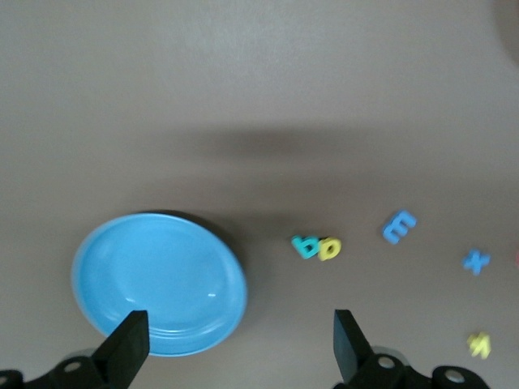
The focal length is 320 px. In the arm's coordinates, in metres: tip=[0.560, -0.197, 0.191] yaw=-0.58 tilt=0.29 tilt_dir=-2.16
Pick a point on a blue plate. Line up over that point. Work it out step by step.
Blue plate: pixel (158, 284)
Spot straight below the gripper: (252, 188)
Offset right in the picture ~ -0.119 m
Offset up in the picture ~ -0.120 m
Picture right, in the arm's axes = (cos(yaw), sin(yaw)) = (cos(-0.58), sin(-0.58)) = (0.836, -0.548)
Picture up, in the arm's axes = (-sin(yaw), cos(yaw)) = (0.548, 0.836)
Move = offset right * picture right + offset up * picture up = -0.119 * (0.836, -0.548) + (-0.120) * (0.548, 0.836) = (-0.165, -0.035) m
New position = tip + move = (0.560, -0.197) + (-0.165, -0.035) = (0.395, -0.232) m
Distance to move = sqrt((-0.165)**2 + (-0.035)**2) = 0.169 m
Lined up to begin with (within 0.02 m)? 0.169 >= 0.02, so no
